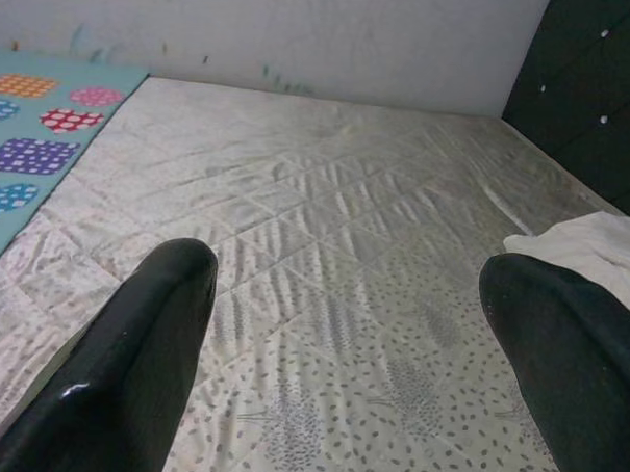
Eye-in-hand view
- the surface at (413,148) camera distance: 1.158 m
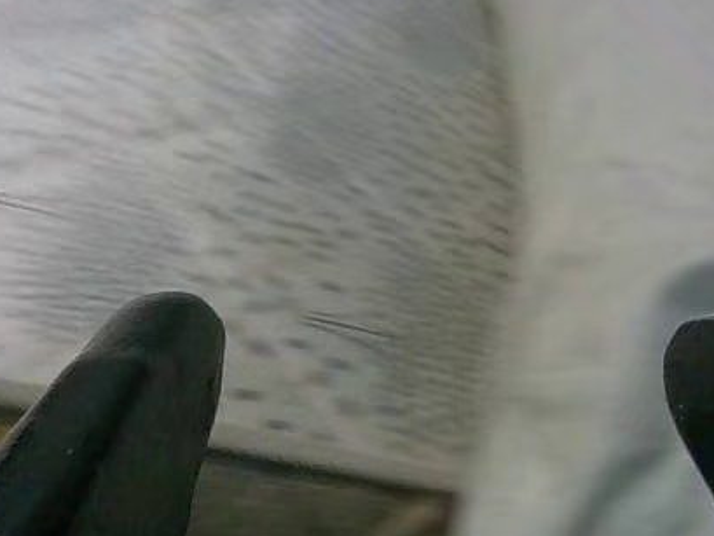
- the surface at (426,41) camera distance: 0.517 m
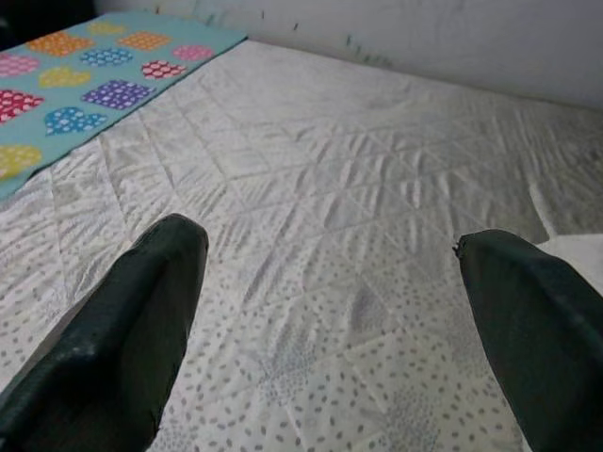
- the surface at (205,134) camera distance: 0.849 m
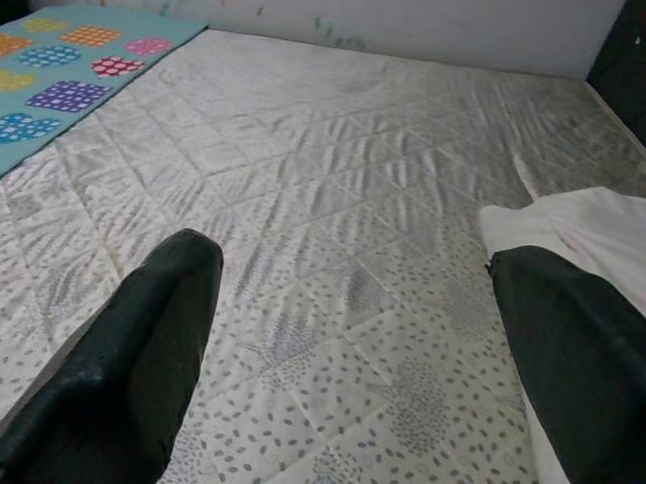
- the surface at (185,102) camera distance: 0.939 m
